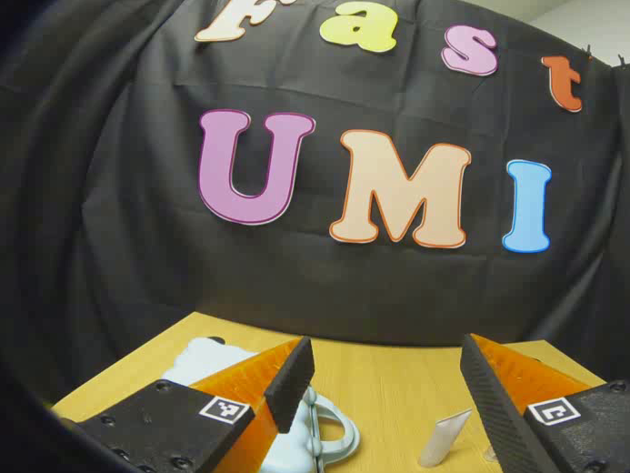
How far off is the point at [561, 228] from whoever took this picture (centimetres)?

~57.4 cm

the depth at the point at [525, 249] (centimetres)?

~60.1 cm

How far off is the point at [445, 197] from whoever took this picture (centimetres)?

~62.6 cm

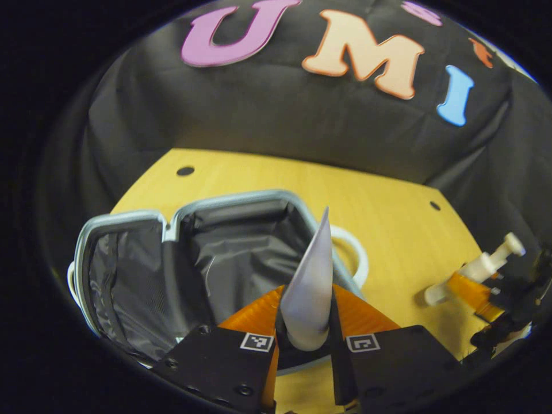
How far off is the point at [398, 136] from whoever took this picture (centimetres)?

~44.0 cm

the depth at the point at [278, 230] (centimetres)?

~33.7 cm

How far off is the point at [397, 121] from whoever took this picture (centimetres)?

~40.3 cm

